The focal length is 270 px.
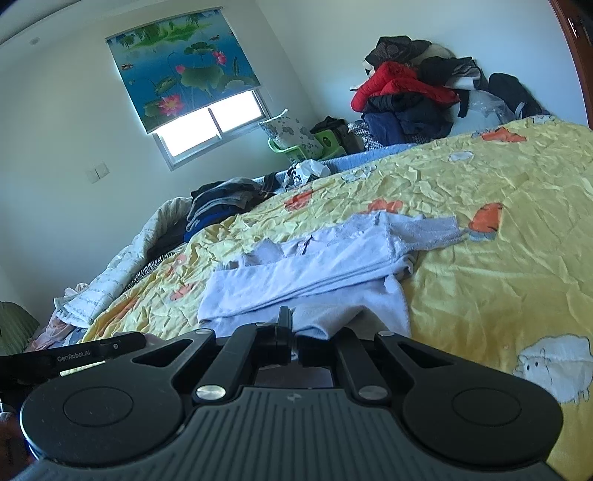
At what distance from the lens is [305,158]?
2.232 metres

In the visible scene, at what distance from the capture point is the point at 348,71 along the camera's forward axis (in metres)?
2.202

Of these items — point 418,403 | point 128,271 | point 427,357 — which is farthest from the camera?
point 128,271

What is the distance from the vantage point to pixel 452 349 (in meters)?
0.187

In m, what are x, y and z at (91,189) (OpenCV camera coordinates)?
(-1.623, -0.465, 1.770)

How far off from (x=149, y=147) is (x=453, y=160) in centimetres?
225.6

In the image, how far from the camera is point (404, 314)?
0.800ft

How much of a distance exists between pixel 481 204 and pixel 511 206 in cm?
5.0

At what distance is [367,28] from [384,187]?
2158mm

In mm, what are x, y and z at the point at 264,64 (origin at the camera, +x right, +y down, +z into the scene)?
(-289, -1959, 2485)

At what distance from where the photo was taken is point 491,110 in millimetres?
1142

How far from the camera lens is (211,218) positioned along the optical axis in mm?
934

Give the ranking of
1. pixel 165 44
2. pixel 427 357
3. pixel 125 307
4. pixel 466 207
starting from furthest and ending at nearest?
1. pixel 165 44
2. pixel 125 307
3. pixel 466 207
4. pixel 427 357

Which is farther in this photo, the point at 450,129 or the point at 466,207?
the point at 450,129

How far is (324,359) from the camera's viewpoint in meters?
0.091

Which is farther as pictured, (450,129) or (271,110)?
(271,110)

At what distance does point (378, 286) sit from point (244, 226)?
0.562m

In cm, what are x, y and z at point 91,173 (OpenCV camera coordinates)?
(-162.9, -59.7, 175.6)

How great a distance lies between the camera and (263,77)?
249.6cm

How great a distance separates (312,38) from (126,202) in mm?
2371

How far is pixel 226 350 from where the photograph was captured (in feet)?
0.248

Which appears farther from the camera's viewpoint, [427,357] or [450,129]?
[450,129]

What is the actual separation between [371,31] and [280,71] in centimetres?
118.1
